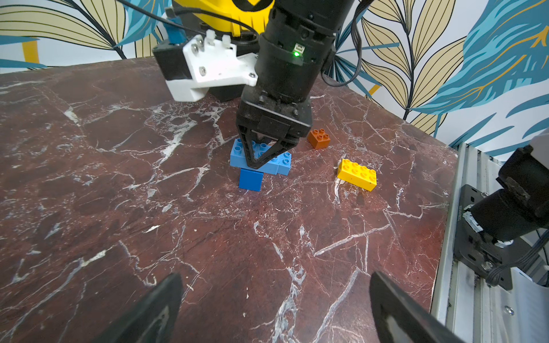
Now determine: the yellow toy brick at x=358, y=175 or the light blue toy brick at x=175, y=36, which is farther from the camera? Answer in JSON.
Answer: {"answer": "yellow toy brick"}
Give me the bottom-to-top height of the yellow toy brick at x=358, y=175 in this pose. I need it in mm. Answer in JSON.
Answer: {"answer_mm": 23}
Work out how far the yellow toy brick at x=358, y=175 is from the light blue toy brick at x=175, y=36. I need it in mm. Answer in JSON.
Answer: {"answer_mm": 309}
